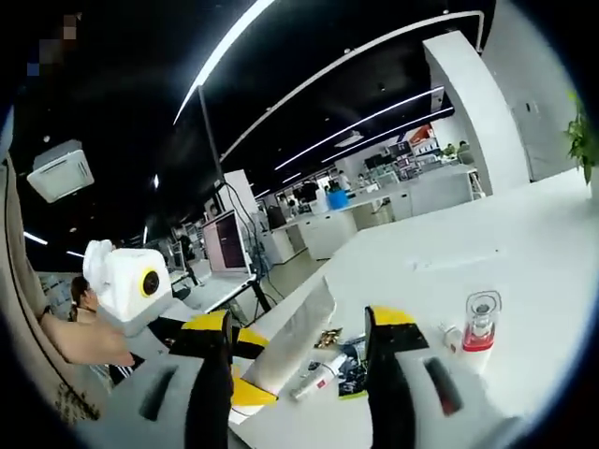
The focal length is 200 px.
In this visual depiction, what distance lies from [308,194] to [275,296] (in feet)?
9.12

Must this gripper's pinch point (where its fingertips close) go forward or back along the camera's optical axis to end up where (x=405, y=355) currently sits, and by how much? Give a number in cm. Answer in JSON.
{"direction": "back", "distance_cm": 7.1}

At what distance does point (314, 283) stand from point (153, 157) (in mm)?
3134

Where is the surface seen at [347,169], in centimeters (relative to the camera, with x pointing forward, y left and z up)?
(531.3, -140.3, 152.3)

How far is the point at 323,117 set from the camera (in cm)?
372.3

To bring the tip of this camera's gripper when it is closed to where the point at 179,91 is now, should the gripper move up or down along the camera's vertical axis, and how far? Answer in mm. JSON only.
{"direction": "up", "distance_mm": 1523}

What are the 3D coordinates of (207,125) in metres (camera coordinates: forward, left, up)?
(0.450, 0.248, 0.268)

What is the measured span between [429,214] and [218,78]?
8.335ft

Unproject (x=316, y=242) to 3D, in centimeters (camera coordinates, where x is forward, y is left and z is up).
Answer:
(318.0, -30.3, -31.2)

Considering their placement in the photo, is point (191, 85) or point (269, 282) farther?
point (269, 282)

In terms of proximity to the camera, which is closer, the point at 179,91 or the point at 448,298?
the point at 448,298

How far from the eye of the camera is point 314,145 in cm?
486.8

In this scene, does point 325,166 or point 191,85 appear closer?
point 191,85

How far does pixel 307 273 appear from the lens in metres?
2.85

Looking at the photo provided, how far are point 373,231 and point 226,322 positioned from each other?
1.06m

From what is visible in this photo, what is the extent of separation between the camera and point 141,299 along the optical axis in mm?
114

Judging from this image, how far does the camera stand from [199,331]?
0.253 ft

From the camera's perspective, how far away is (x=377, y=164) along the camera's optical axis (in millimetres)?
4831

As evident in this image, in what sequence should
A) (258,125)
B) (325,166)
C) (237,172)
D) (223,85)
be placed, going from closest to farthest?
(223,85), (258,125), (237,172), (325,166)

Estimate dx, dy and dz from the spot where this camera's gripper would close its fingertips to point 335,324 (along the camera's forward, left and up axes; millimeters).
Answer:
(303, -80, -191)

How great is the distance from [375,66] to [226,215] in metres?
3.41

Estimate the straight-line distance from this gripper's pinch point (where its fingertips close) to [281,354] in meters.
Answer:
0.04

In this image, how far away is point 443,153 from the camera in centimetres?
374.8

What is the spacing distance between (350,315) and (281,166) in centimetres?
530.9

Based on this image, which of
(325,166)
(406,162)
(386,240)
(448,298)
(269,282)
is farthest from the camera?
(325,166)

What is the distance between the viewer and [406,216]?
2049 millimetres

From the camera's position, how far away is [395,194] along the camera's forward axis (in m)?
2.14
